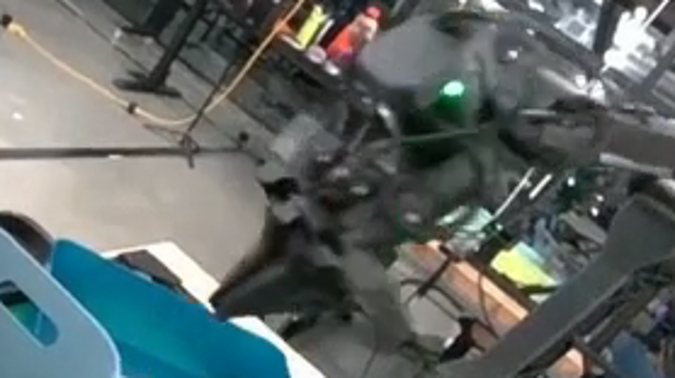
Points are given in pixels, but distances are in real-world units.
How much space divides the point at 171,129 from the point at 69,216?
165.8cm

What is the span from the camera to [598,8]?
15.291 feet

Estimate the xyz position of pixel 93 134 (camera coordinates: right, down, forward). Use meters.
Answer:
(-1.133, -0.255, 3.570)

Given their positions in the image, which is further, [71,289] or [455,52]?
[71,289]

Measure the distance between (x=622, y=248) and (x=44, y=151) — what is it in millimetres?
2761

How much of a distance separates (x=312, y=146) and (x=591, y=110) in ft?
0.582

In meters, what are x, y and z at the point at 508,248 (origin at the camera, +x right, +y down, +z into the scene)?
(0.460, 0.170, 2.260)

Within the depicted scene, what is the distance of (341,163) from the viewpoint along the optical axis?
0.502 meters

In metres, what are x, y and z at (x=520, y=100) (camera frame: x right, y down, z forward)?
(0.109, -0.053, 0.516)

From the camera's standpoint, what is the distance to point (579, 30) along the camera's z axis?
4695 millimetres

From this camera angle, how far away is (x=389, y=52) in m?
0.496

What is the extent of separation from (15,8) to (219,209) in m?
1.854

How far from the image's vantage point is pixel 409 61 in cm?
48.8

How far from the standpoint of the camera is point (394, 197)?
20.00 inches

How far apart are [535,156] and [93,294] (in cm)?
40.0

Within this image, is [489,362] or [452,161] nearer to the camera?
[452,161]

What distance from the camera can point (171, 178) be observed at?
145.63 inches

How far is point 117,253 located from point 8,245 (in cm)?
34.3

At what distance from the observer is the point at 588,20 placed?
4.675m

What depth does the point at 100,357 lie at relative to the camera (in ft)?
1.555

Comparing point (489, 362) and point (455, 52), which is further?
point (489, 362)
